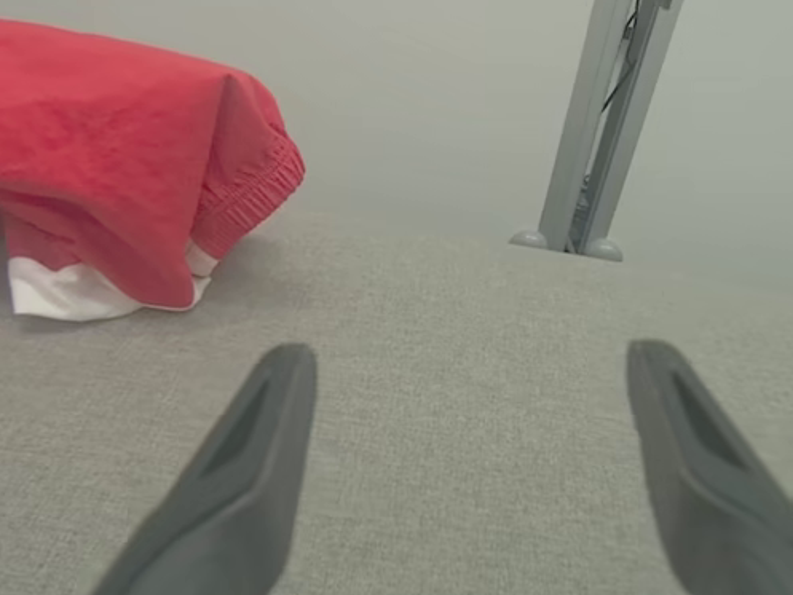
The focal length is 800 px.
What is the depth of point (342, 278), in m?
0.401
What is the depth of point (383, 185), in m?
0.766
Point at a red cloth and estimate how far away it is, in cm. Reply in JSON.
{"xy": [98, 141], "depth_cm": 29.1}
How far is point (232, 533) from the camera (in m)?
0.078
